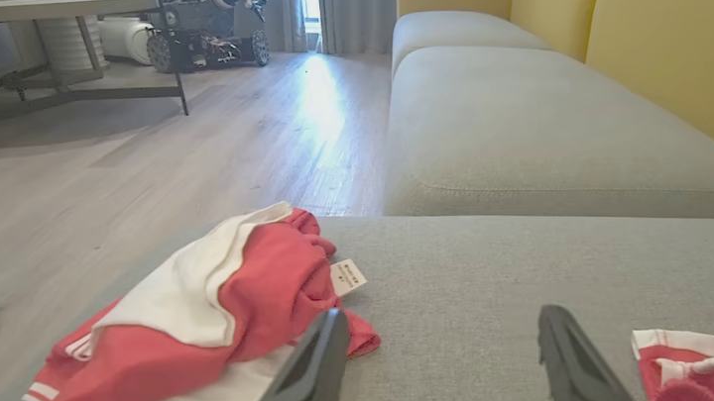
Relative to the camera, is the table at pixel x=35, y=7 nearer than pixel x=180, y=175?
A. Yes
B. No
B.
